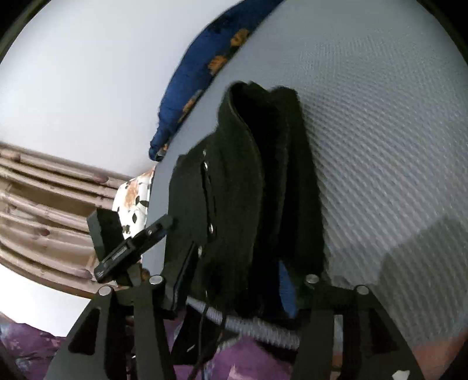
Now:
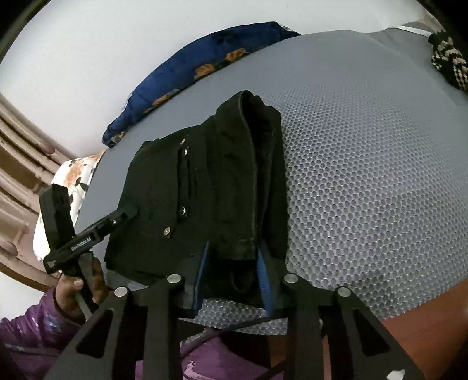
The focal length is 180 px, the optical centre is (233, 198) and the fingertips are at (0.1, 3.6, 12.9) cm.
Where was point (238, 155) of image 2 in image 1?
[242, 159]
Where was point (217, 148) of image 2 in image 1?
[227, 156]
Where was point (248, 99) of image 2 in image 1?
[242, 92]
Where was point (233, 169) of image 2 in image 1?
[241, 176]
